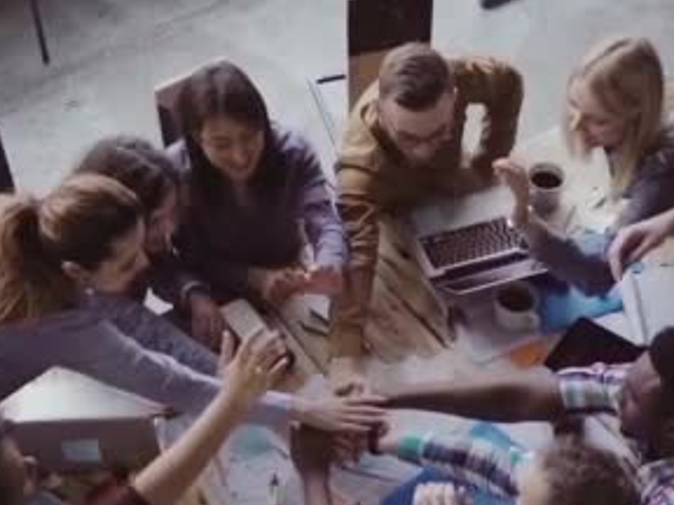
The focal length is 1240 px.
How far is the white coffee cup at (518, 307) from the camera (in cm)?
251.4
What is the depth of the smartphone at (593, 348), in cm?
247.3
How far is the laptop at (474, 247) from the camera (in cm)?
261.5
